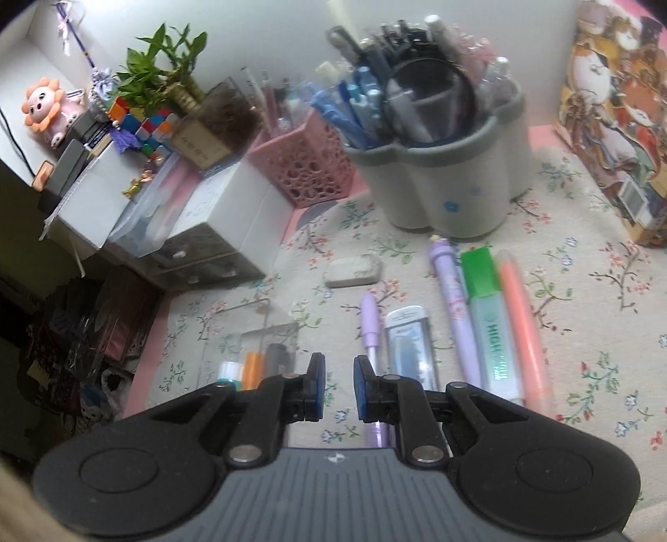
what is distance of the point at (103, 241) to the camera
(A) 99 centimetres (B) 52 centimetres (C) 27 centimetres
C
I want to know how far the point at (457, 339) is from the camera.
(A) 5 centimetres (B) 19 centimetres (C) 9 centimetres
B
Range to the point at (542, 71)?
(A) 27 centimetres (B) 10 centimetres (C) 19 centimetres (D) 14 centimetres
C
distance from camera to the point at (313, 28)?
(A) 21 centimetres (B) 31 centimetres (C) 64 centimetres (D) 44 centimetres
A
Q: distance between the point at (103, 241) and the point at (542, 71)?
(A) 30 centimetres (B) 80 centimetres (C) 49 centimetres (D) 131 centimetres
C
